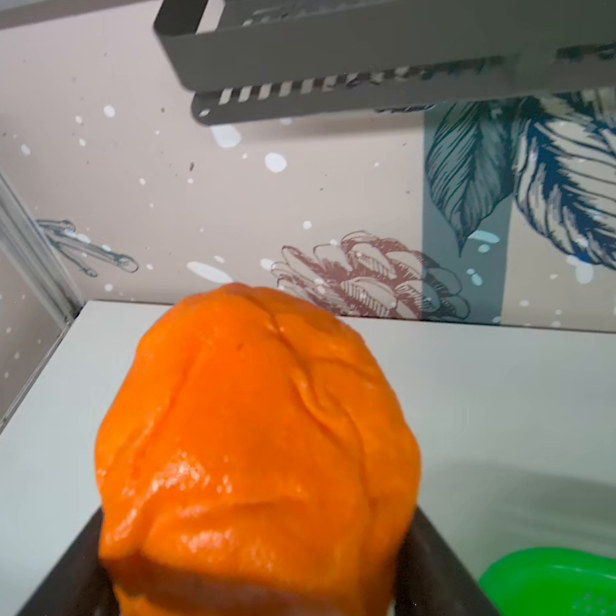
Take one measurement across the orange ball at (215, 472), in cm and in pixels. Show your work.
Physical size ≈ 5.9 cm
Edge pixels: (95, 449), (412, 512)
Size in the image = √((412 − 95)² + (512 − 449)²) = 323 px
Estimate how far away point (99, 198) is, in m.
0.597
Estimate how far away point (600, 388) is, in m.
0.445
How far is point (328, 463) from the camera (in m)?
0.075
